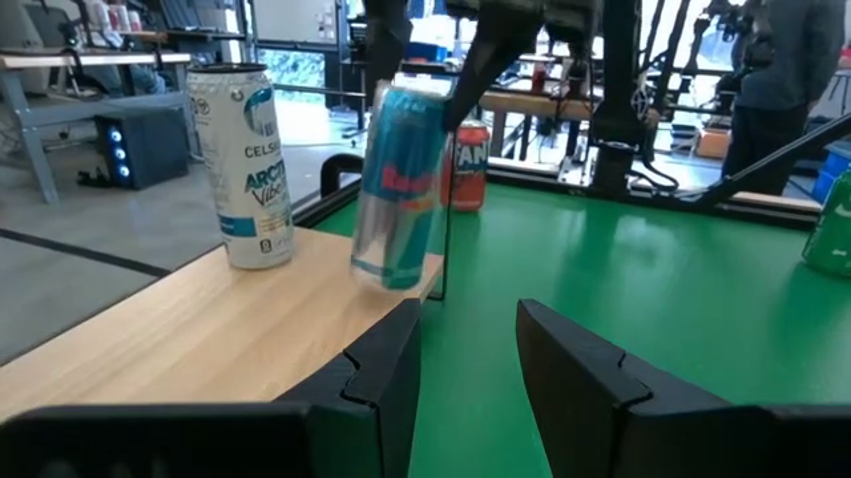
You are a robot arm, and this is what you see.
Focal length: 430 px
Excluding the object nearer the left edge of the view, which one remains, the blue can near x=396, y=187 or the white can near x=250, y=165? the blue can
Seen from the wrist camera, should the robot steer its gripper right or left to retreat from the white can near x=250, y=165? right
